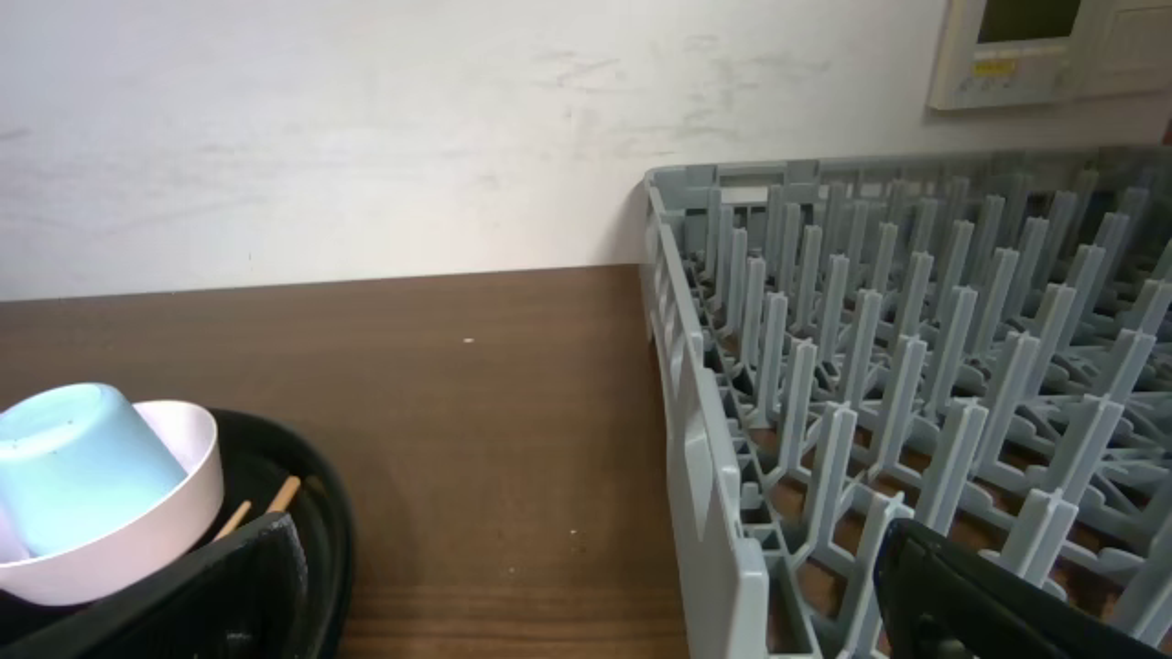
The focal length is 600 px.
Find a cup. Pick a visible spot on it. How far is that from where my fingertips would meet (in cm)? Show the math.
Where the fingertips would meet: at (579, 545), depth ~ 9.5 cm
Cup: at (92, 469), depth ~ 28.2 cm
Ahead = object depth - fingertip depth = 28.2 - 9.5 = 18.7 cm
Right of the fingertips ~ -23.4 cm
Down from the fingertips ~ 3.3 cm
Straight-line distance = sqrt(ahead**2 + right**2 + down**2) = sqrt(18.7**2 + (-23.4)**2 + 3.3**2) = 30.1 cm
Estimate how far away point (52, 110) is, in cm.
56.4
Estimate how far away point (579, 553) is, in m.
0.31
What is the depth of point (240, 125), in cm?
57.2
